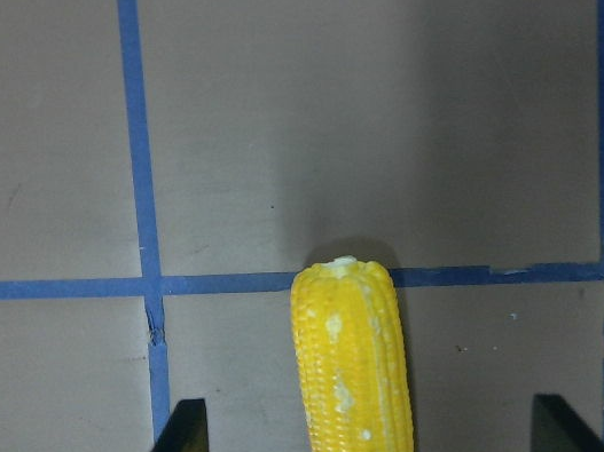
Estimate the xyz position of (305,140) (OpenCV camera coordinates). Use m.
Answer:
(0.002, -0.042, 0.259)

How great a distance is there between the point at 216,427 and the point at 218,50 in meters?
0.19

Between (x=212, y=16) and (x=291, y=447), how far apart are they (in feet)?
0.73

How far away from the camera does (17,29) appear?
0.26m

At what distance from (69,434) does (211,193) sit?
0.489ft

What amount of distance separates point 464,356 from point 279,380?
0.10 m

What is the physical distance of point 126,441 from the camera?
0.934 feet

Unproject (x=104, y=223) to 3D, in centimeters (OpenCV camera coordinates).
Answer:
(-9.8, -0.1, 27.0)

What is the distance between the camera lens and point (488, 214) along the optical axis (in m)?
0.26

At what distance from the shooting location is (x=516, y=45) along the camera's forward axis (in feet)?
0.81

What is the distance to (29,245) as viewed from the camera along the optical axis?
27.3cm

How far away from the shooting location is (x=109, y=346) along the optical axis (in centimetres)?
27.8

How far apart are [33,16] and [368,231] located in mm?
192

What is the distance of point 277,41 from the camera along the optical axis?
0.832 ft

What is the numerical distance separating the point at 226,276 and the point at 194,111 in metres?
0.08

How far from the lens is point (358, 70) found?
0.831ft

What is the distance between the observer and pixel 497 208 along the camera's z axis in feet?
0.85

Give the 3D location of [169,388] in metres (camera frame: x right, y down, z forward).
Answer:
(-0.069, 0.084, 0.280)
